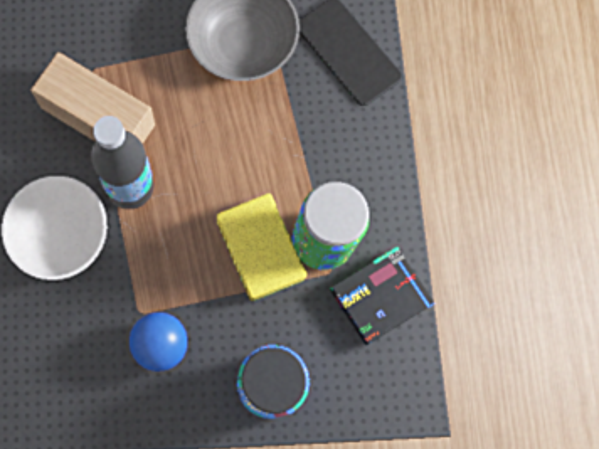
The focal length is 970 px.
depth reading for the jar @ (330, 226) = 104.7 cm.
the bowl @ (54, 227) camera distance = 117.5 cm.
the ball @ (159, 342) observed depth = 109.4 cm.
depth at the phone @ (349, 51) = 124.6 cm.
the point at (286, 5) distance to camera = 122.1 cm.
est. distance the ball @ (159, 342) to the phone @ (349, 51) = 44.3 cm.
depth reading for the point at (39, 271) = 113.7 cm.
